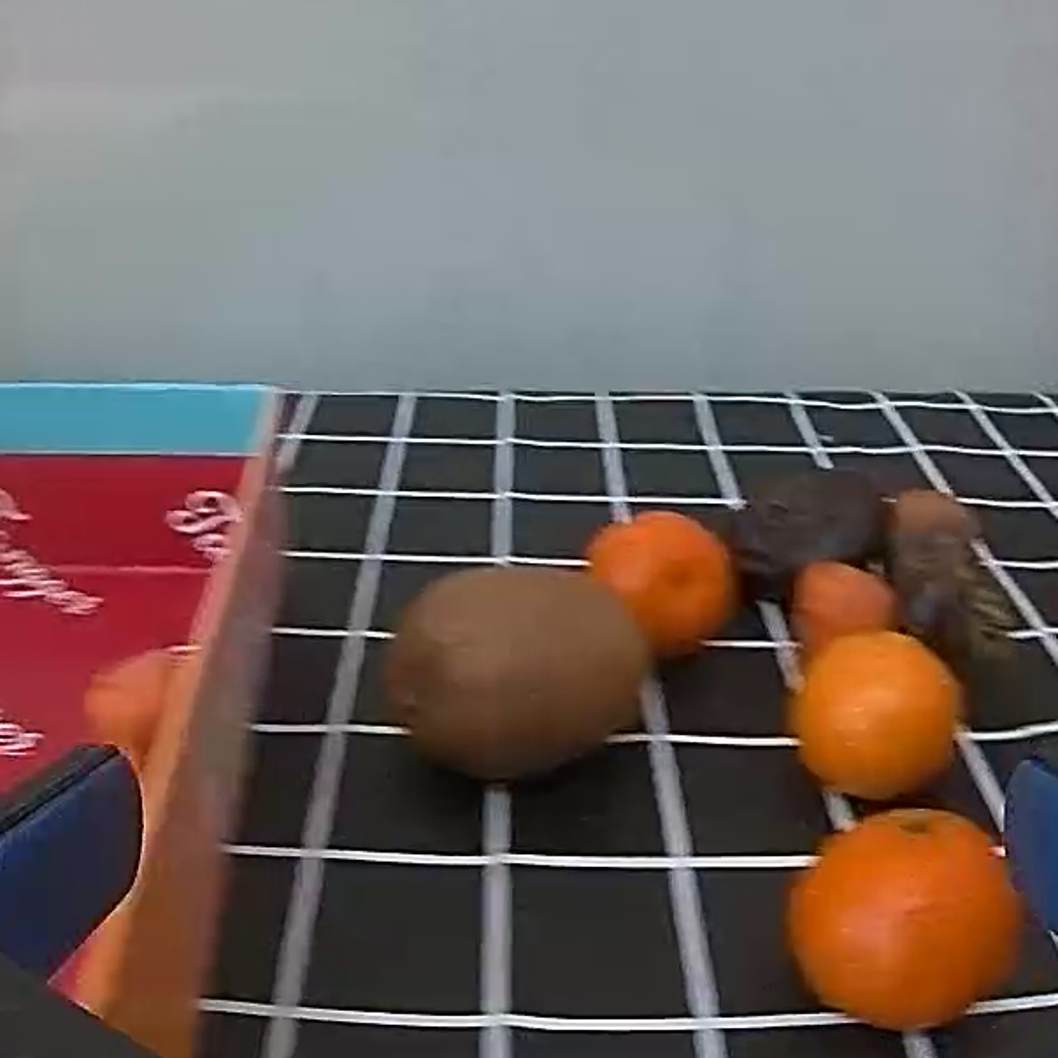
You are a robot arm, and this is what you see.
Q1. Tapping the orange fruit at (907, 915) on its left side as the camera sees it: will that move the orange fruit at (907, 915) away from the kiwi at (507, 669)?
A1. Yes

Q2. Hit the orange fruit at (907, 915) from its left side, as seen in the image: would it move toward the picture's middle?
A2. No

